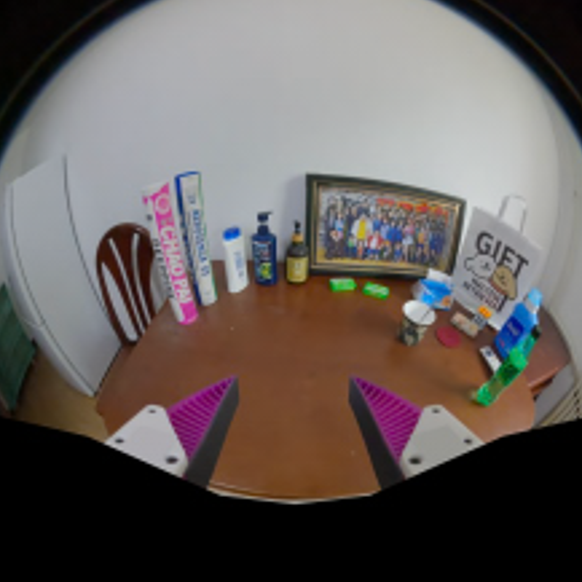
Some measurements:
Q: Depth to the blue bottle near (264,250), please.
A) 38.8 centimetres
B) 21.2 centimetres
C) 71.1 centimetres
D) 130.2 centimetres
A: C
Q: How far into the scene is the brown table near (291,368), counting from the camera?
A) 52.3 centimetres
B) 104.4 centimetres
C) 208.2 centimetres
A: A
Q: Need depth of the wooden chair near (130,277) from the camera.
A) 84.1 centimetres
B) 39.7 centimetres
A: A
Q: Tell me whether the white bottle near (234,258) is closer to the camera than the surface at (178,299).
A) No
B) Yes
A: A
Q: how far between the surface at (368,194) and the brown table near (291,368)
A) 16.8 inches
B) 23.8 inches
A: B
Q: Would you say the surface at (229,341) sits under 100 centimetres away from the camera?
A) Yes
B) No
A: A
